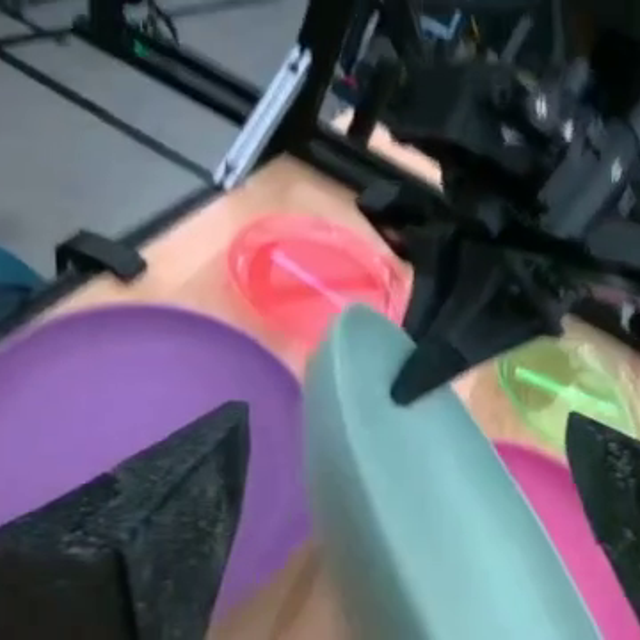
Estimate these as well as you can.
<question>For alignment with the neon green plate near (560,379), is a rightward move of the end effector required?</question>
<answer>yes</answer>
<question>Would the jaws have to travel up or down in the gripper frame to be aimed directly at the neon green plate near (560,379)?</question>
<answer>down</answer>
